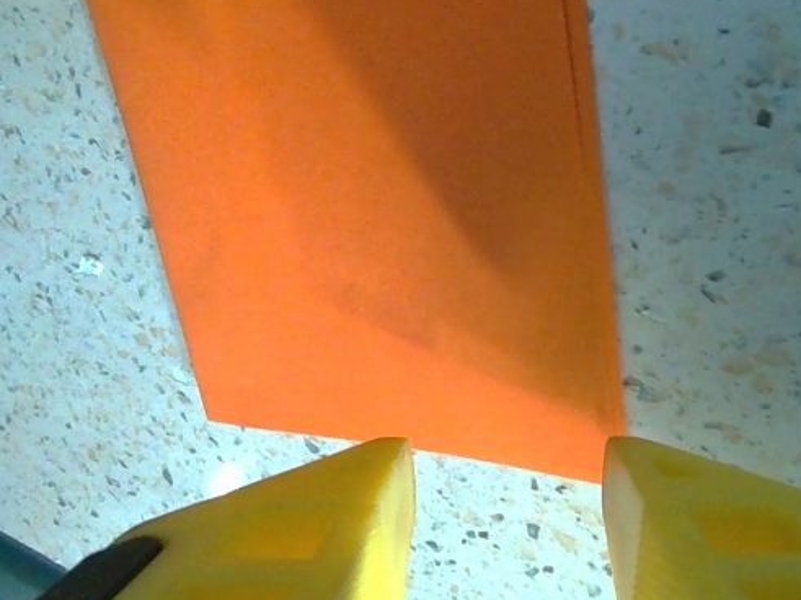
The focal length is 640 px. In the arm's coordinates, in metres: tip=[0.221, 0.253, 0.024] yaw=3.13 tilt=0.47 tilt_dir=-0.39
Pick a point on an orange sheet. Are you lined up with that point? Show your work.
Orange sheet: pixel (341, 18)
Spot straight below the gripper: (549, 413)
Gap right in the image ≈ -0.035 m
Gap up in the image ≈ 0.064 m
Image right, in the arm's axes = (cos(yaw), sin(yaw)) = (cos(3.13), sin(3.13)) = (-1.000, 0.012)
Image up, in the arm's axes = (-sin(yaw), cos(yaw)) = (-0.012, -1.000)
Move = gap right × image right + gap up × image up = -0.035 × (-1.000, 0.012) + 0.064 × (-0.012, -1.000) = (0.034, -0.064) m
Goal = tip + move = (0.221, 0.253) + (0.034, -0.064) = (0.255, 0.189) m
Distance to move = √(0.034² + (-0.064)²) = 0.072 m
Lined up (within 0.02 m)? 0.072 ≥ 0.02, so no
